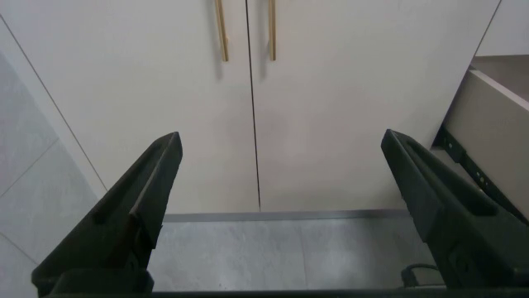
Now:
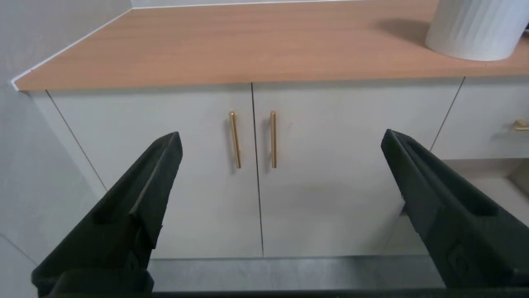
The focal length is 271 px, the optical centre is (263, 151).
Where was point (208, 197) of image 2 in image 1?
[189, 119]
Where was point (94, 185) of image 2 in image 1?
[39, 98]
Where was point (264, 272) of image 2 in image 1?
[261, 234]
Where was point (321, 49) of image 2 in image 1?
out of view
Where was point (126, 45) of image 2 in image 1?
out of view
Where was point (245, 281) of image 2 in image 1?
[237, 244]
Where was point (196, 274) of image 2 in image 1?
[179, 236]
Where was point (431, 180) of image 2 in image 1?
on the gripper
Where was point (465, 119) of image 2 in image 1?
out of view
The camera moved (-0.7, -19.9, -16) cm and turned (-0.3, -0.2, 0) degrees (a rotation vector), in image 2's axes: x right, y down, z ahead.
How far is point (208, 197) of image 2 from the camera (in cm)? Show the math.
Same point in image 1: (189, 119)
Lens distortion: small
With the camera's turn undone = (189, 119) rotated by (0.3, 0.2, 0) degrees = (190, 118)
Shift in y = 118 − 197 = -79 px
Pixels from centre = 118 − 151 = -33 px
Depth = (focal length × move down − pixels from centre × move ahead) / shift = (271 × (-19.9) − (-33) × (-16)) / (-79) = (-5392.9 − 528) / (-79) = -5920.9 / (-79) = 74.9 cm
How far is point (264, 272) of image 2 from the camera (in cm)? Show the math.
Same point in image 1: (261, 234)
Lens distortion: small
With the camera's turn undone = (261, 234) rotated by (0.3, 0.2, 0) degrees = (262, 232)
Shift in y = 232 − 272 = -40 px
Pixels from centre = 232 − 151 = 81 px
Depth = (focal length × move down − pixels from centre × move ahead) / shift = (271 × (-19.9) − 81 × (-16)) / (-40) = (-5392.9 − (-1296)) / (-40) = -4096.9 / (-40) = 102.4 cm
